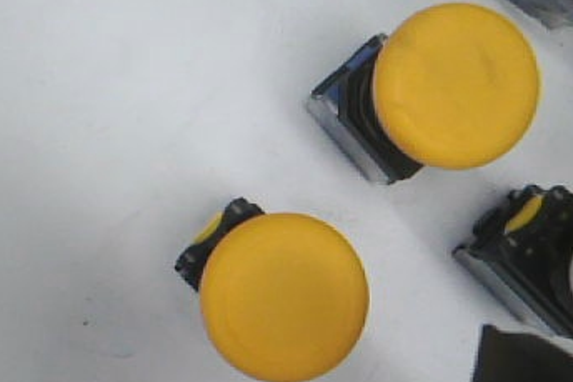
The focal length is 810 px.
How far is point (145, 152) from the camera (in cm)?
25.5
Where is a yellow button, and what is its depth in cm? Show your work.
Position in the image: (282, 291)
Endpoints: (200, 298), (368, 298)
Span in pixels = 368 − 200 = 168 px
Actual span ≈ 3.8 cm
Distance = focal length × actual span / span in pixels = 810 × 3.8 / 168 = 18.3 cm
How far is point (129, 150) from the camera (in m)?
0.255
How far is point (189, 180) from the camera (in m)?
0.256
